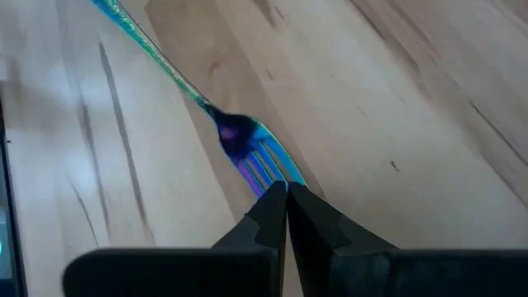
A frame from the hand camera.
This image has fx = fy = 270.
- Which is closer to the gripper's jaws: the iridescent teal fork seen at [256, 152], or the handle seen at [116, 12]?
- The iridescent teal fork
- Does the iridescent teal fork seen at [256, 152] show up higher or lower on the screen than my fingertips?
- Higher
